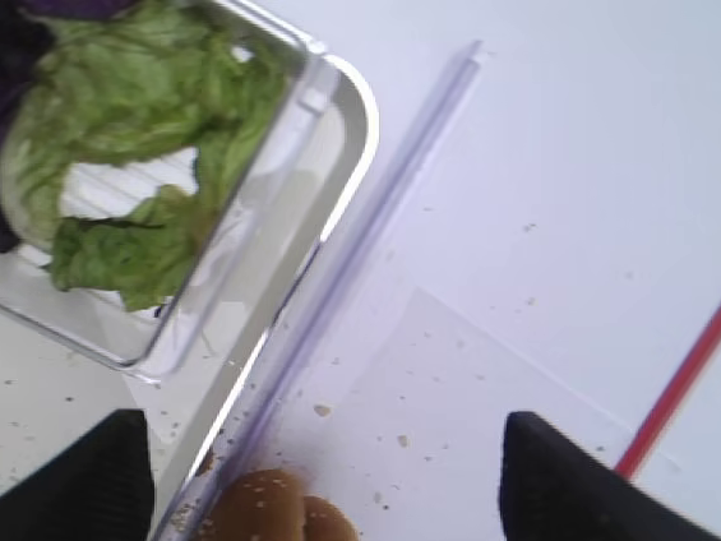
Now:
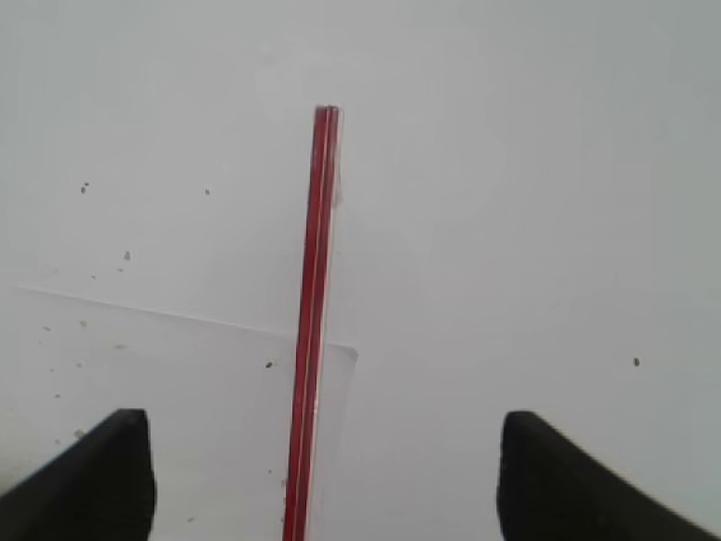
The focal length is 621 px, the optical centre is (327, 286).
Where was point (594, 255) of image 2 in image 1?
out of view
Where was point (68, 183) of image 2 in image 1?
[515, 217]
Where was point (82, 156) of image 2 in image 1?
[540, 199]
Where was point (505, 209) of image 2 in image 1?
out of view
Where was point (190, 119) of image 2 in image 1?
[648, 208]
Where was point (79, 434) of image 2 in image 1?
[405, 440]
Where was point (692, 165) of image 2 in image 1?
out of view
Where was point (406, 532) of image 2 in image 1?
out of view
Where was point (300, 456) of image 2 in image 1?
hidden
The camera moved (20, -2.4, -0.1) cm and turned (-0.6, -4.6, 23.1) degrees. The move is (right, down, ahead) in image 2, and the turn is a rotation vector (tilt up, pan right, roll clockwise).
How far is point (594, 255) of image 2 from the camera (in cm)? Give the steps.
Match in image 1: out of view, so can't triangulate
Depth by eye ≈ 28.6 cm
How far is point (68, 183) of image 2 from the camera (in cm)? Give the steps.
Match in image 1: (515, 217)
Lens distortion: small
Without the rotation = (515, 217) rotated by (0.6, 4.6, -23.1) degrees = (525, 128)
Disparity in x = 525 − 68 = 457 px
Pixels from centre = 525 − 327 = 198 px
Depth = (focal length × move right − pixels from centre × move ahead) / disparity = (621 × 20 − 198 × (-0.1)) / 457 = (12420 − (-19.8)) / 457 = 12439.8 / 457 = 27.2 cm
